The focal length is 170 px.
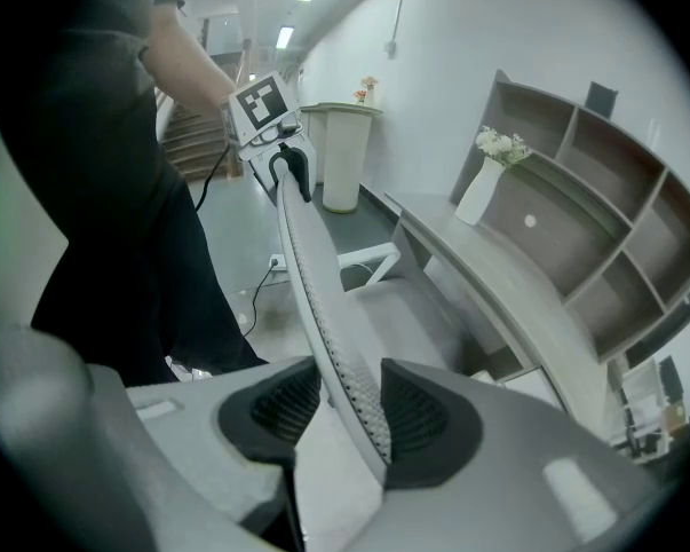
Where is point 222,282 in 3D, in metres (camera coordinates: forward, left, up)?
(0.784, 0.628, -0.034)

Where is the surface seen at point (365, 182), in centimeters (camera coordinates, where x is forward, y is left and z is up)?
(155.0, -19.7, 91.2)

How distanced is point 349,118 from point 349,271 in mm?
969

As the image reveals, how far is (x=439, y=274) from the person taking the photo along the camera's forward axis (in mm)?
907

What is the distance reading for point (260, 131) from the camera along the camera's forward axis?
177mm

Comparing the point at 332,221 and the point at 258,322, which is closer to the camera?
the point at 258,322

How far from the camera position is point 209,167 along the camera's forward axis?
163.1 centimetres

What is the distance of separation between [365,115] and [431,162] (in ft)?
1.701

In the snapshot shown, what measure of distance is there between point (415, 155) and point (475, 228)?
729mm

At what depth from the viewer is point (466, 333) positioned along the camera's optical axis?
70.1cm

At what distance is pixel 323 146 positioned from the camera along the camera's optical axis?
4.706ft

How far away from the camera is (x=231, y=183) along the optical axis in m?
1.625

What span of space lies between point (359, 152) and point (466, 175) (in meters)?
0.767

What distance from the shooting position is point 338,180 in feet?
3.844

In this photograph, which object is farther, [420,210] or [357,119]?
[357,119]

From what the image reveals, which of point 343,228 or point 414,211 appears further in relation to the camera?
point 343,228

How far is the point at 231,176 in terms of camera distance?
5.790 ft
